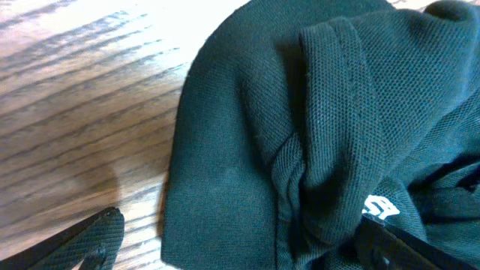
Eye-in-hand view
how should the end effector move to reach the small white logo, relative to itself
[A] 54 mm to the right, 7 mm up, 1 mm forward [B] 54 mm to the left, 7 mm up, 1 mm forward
A
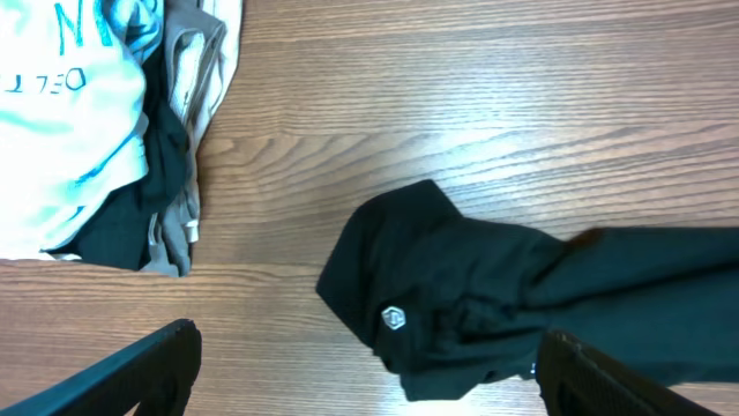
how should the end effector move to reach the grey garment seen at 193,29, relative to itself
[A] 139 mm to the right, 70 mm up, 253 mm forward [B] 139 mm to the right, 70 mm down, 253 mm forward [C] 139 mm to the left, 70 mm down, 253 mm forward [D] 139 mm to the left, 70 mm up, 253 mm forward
D
